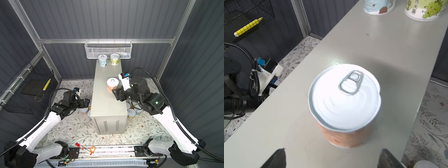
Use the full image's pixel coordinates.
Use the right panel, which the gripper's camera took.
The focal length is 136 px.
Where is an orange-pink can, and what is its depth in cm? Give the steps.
Location: (345, 99)
Edges: (309, 91), (375, 116)
Size in pixels = sqrt((375 - 309)^2 + (116 - 91)^2) = 71 px
Physical size: about 7.1 cm
Depth = focal length * physical size / size in pixels = 136 * 7.1 / 71 = 13.6 cm
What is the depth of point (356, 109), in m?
0.130
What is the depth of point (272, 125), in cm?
19.9
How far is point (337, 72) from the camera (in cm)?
15.6
